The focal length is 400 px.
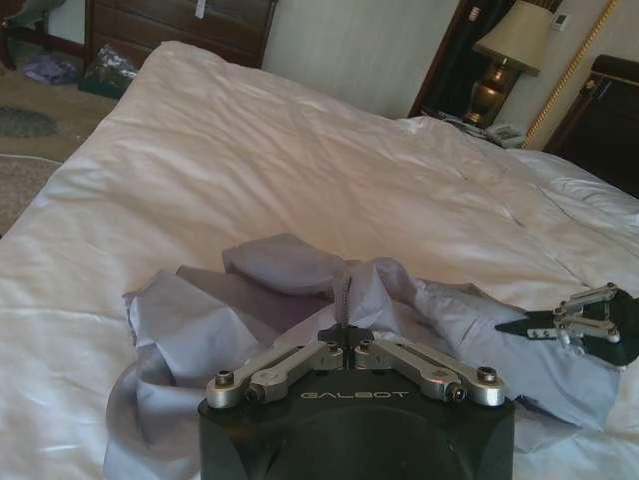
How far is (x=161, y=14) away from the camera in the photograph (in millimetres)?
2616

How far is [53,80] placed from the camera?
2.404 metres

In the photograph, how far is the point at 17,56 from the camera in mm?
2582

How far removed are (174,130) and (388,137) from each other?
0.878 m

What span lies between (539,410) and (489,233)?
22.18 inches

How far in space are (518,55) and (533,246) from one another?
1847 millimetres

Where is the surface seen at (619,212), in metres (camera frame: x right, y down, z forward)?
(1.156, -0.125, 1.514)

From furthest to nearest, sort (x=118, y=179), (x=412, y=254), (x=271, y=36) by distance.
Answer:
(x=271, y=36)
(x=412, y=254)
(x=118, y=179)

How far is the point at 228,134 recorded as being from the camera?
89.4 centimetres

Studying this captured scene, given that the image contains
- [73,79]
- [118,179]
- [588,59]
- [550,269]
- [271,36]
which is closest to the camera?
[118,179]

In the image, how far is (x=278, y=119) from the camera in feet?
3.700

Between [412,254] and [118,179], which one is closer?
[118,179]

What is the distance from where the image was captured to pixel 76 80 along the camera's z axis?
2530mm

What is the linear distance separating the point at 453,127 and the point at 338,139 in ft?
2.482

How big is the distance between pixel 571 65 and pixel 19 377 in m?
2.851

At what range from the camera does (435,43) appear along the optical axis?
360.4cm

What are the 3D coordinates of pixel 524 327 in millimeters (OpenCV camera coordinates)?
(215, 87, 415)

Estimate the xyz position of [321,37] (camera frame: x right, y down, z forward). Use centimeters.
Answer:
(0.6, -178.1, 337.0)

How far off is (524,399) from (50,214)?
590mm

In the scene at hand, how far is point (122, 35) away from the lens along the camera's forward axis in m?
2.636

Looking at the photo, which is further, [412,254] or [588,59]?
[588,59]

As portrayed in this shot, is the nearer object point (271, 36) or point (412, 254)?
point (412, 254)

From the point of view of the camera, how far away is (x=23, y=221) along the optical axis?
0.467 metres
